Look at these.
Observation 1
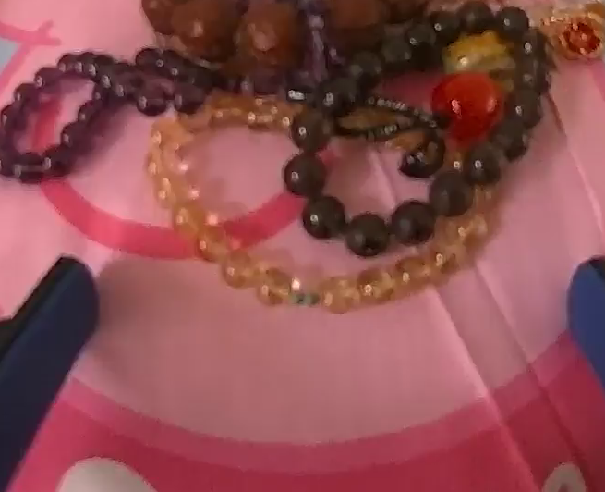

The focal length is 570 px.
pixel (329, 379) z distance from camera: 10.9 cm
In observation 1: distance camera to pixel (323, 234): 11.8 cm
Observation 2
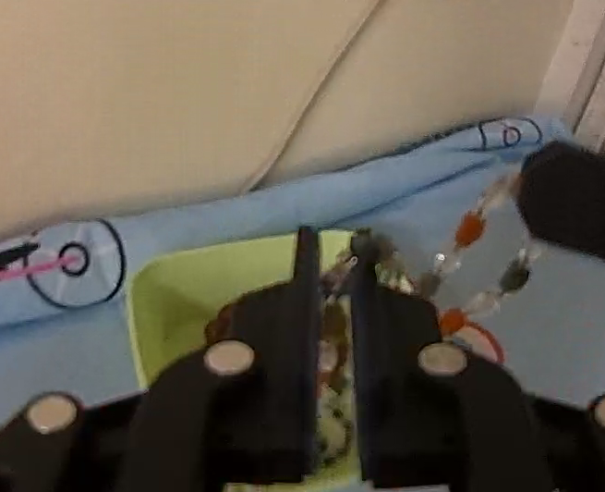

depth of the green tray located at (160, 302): 35.8 cm
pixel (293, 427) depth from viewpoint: 7.3 cm
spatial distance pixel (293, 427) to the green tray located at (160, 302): 29.9 cm
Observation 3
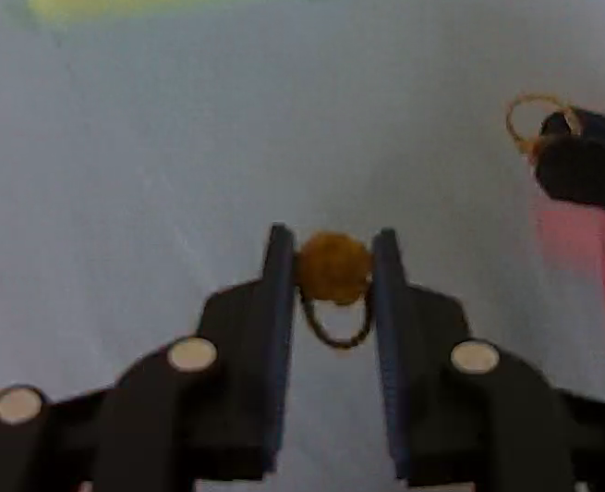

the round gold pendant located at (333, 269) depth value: 11.7 cm
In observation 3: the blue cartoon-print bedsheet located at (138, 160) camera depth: 18.8 cm
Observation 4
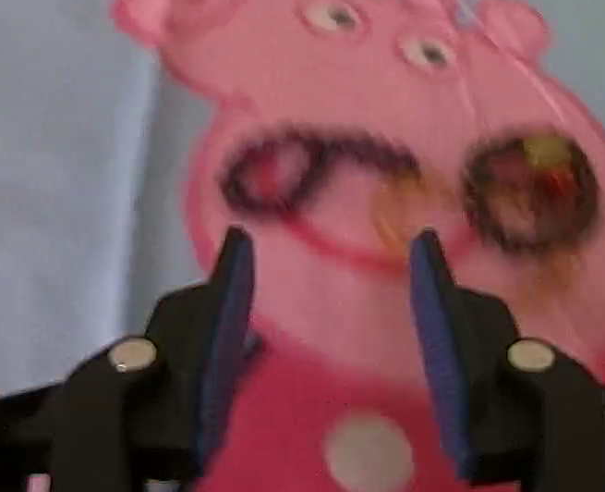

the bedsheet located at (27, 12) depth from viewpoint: 21.3 cm
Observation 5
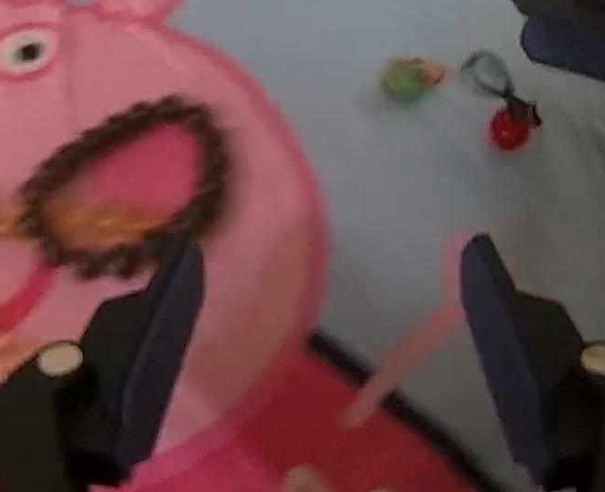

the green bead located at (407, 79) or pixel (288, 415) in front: Pixel (288, 415)
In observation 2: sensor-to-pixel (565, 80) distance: 59.4 cm
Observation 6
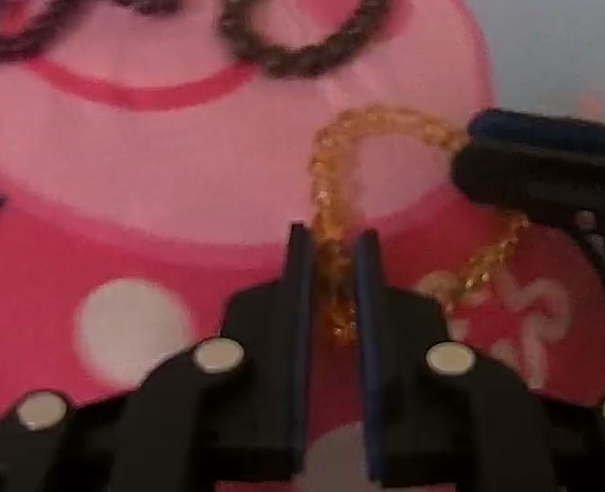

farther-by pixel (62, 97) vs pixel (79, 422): 5.7 cm
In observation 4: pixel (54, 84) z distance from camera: 19.4 cm
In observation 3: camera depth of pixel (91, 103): 19.3 cm
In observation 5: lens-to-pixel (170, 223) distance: 15.6 cm
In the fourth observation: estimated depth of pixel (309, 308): 16.6 cm
